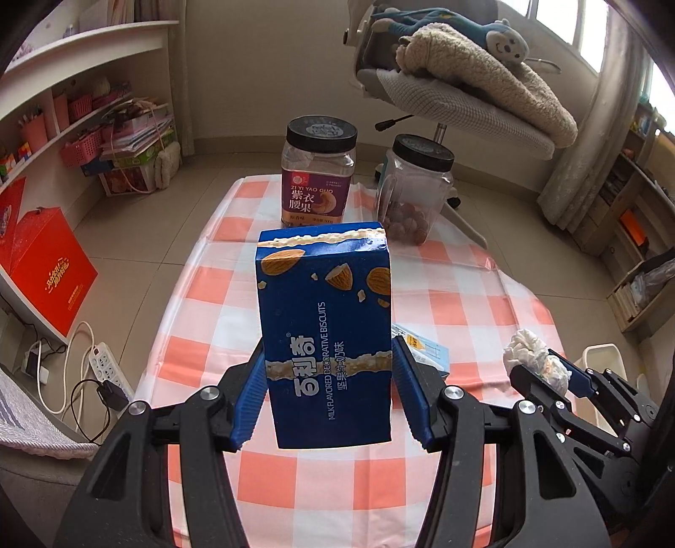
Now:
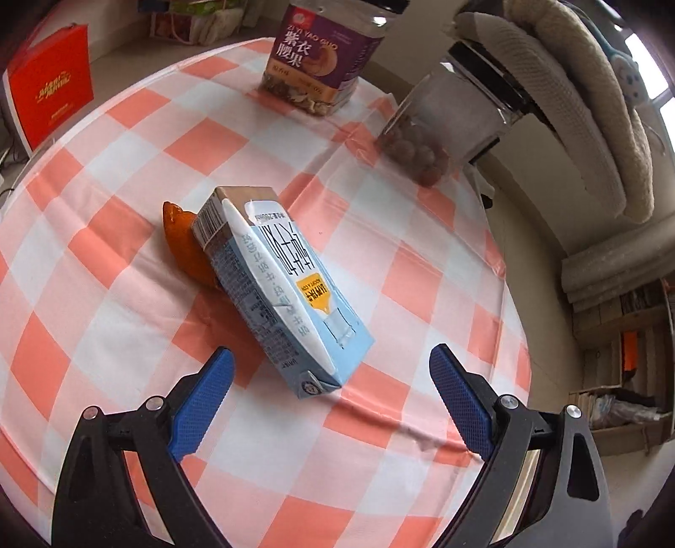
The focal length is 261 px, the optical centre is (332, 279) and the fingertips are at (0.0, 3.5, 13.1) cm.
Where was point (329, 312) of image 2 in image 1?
[424, 348]
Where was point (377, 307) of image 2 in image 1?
[438, 333]
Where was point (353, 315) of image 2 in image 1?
[432, 343]
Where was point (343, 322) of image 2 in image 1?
[432, 349]
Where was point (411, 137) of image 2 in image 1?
[396, 218]
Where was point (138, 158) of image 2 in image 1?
[250, 322]
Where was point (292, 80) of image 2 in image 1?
[308, 221]
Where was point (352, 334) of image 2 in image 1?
[438, 351]
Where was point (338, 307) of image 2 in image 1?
[425, 344]
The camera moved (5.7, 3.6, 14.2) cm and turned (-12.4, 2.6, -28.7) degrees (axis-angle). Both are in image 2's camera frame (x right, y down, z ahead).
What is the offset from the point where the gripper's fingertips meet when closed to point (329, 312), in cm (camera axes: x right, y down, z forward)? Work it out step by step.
Same point in image 1: (424, 348)
Lens distortion: too large to triangulate
Depth by eye ≈ 13.6 cm
Right of the camera = (x - centre x) * depth / focal length = (329 - 332) * 13.6 / 261 = -0.2 cm
Down from the camera = (y - centre y) * depth / focal length = (312 - 279) * 13.6 / 261 = 1.7 cm
From the fingertips = (right, down, depth) - fingertips = (-0.2, 1.7, 13.6) - (0.0, 3.5, 13.1) = (-0.2, -1.8, 0.5) cm
Is that point where the fingertips would close? maybe
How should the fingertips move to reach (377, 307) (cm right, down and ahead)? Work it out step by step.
Same point in image 1: (438, 333)
Lens distortion: too large to triangulate
Depth by eye ≈ 19.9 cm
Right of the camera = (x - centre x) * depth / focal length = (377 - 332) * 19.9 / 261 = 3.4 cm
Down from the camera = (y - centre y) * depth / focal length = (307 - 279) * 19.9 / 261 = 2.1 cm
From the fingertips = (right, down, depth) - fingertips = (3.4, 2.1, 19.9) - (0.0, 3.5, 13.1) = (3.4, -1.4, 6.8) cm
Is that point where the fingertips would close? no
